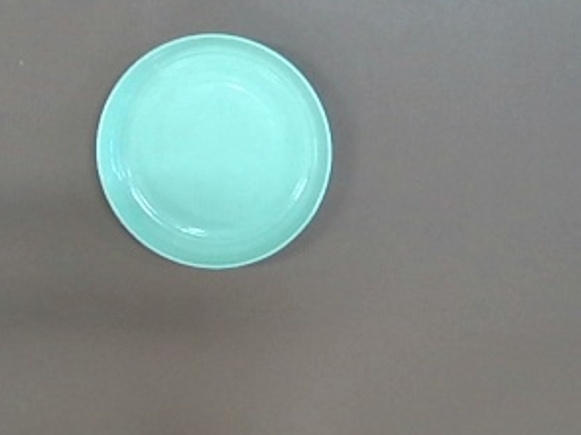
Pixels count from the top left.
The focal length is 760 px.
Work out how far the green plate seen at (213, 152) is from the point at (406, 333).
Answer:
240 mm
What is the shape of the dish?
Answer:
The dish is round.
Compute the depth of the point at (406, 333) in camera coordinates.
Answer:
699 mm
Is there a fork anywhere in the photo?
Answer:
No, there isn't.
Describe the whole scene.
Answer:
A single empty, glossy turquoise plate sits on a plain grey-brown surface, seen from above. It is in the upper left part of the view, and the rest of the surface is bare.
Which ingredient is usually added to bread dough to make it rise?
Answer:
Yeast.
